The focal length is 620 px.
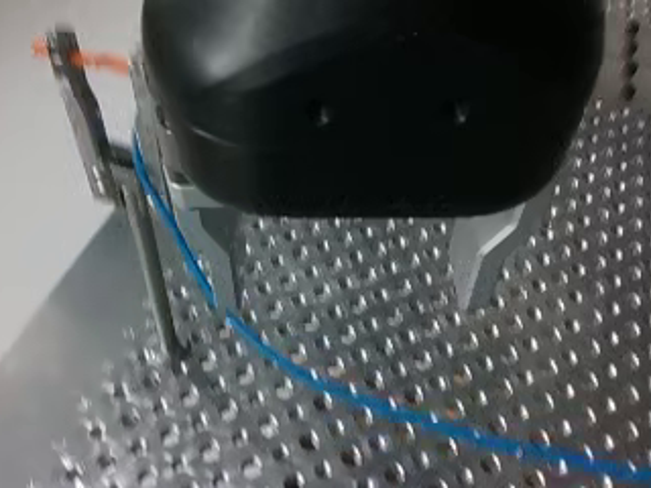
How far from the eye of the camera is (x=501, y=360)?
0.315 metres

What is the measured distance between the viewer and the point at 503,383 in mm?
308

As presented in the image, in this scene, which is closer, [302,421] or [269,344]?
[302,421]

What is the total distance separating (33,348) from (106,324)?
0.036 m

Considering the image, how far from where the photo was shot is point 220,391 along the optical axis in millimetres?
292

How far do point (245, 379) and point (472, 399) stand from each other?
0.365 ft

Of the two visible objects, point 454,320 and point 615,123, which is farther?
point 615,123

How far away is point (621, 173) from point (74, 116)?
34.8 centimetres

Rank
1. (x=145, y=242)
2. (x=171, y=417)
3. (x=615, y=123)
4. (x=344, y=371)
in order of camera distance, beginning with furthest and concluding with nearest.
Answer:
(x=615, y=123)
(x=344, y=371)
(x=171, y=417)
(x=145, y=242)

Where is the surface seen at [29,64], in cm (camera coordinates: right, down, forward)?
(-22.3, -13.5, 46.5)

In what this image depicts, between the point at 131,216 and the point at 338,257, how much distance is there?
0.477ft

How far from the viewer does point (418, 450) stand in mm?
283

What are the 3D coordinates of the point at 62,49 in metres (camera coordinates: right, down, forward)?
(-0.076, -0.056, 0.179)

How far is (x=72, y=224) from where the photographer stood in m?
0.361

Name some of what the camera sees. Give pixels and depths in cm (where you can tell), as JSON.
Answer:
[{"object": "post", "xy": [153, 275], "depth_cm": 25.4}, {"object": "cable", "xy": [326, 389]}]

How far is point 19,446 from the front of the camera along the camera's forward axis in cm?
26.9

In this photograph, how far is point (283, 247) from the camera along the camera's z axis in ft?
1.148

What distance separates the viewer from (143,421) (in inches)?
11.02
